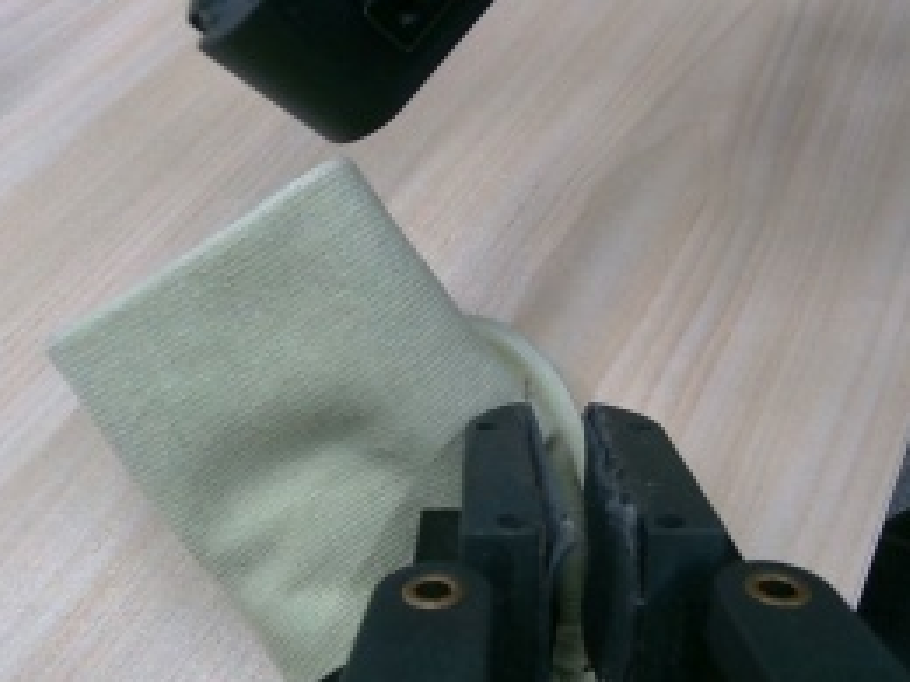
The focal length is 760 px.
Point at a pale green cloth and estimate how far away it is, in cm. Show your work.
Position in the image: (288, 372)
Edges: (168, 523), (456, 312)
Apparent size = sqrt((456 - 168)**2 + (523 - 312)**2) = 357 px
Physical size ~ 4.2 cm
Depth = focal length * physical size / apparent size = 760 * 4.2 / 357 = 8.9 cm
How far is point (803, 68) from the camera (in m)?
0.184
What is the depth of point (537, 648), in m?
0.074
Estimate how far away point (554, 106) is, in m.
0.180
